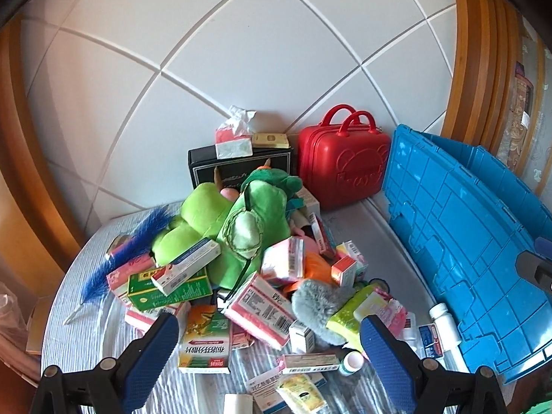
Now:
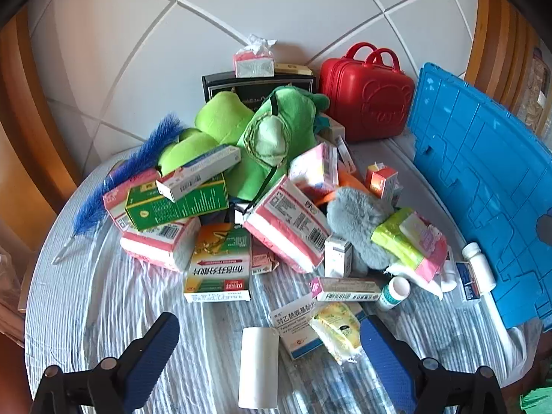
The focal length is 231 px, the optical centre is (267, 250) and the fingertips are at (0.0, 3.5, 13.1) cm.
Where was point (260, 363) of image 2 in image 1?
out of view
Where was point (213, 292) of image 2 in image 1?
[201, 368]
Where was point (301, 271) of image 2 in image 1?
[273, 347]
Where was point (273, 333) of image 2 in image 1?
[247, 398]
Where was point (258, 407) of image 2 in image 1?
out of view
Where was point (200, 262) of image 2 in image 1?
[191, 341]
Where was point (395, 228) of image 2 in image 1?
[349, 314]
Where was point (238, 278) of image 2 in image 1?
[220, 357]
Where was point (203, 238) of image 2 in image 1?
[193, 319]
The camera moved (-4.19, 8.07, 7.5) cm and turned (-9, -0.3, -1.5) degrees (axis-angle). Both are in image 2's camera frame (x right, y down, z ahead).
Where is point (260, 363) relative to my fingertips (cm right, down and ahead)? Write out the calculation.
Same point in image 1: out of view, so can't triangulate
Depth by eye: about 24.2 cm
Right of the camera: about -0.8 cm
Down from the camera: about 12.9 cm
From the fingertips = (right, down, depth) - fingertips = (-0.8, 12.9, 24.2) - (0.0, 3.5, 13.1) = (-0.8, 9.4, 11.1) cm
Would the fingertips close on that exact spot? no
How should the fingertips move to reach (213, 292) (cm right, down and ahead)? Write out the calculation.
Same point in image 1: (201, 368)
Lens distortion: too large to triangulate
Depth by eye: about 27.6 cm
Right of the camera: about -6.6 cm
Down from the camera: about 5.2 cm
From the fingertips = (right, down, depth) - fingertips = (-6.6, 5.2, 27.6) - (0.0, 3.5, 13.1) = (-6.6, 1.7, 14.5) cm
Would the fingertips close on that exact spot? no
